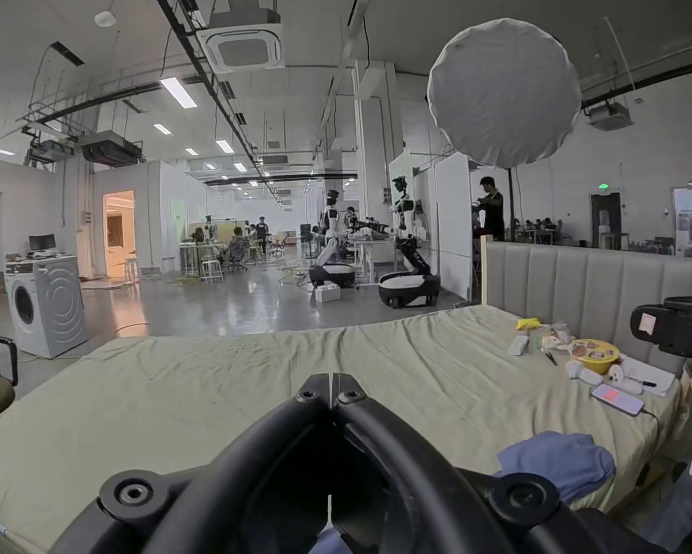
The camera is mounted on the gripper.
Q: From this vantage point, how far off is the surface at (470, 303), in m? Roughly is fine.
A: 3.0 m
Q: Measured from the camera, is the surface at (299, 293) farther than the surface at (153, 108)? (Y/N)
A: N
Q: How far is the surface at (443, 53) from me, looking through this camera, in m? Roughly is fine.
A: 1.0 m
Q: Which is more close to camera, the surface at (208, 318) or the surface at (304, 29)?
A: The surface at (208, 318)
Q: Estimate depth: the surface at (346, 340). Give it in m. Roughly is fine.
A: 1.2 m
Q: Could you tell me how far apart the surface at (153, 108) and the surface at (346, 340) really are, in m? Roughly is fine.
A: 8.3 m
